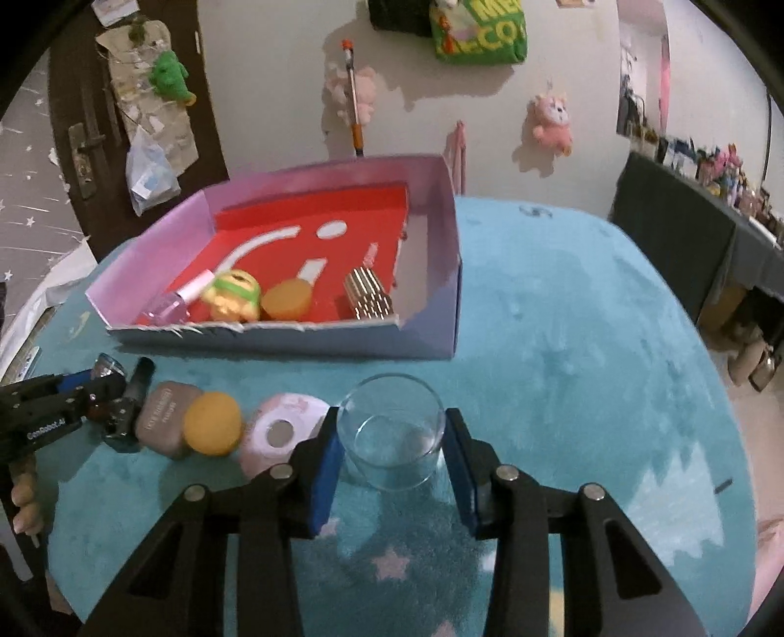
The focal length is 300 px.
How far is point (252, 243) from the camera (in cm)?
30.3
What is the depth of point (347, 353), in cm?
17.5
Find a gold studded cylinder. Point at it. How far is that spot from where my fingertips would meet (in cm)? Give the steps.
Where the fingertips would meet: at (395, 423), depth ≈ 12.9 cm
Gold studded cylinder: at (368, 299), depth ≈ 18.0 cm
Forward = object depth - fingertip depth = 18.0 - 12.9 = 5.1 cm
Right of the fingertips ≈ -1.6 cm
Down from the fingertips ≈ -6.1 cm
Straight-line distance = sqrt(forward^2 + right^2 + down^2) = sqrt(5.1^2 + (-1.6)^2 + (-6.1)^2) = 8.1 cm
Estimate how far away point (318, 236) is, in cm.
29.3
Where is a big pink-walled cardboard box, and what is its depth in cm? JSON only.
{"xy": [428, 339], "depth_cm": 15.7}
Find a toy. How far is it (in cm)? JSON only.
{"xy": [553, 134], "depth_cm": 79.3}
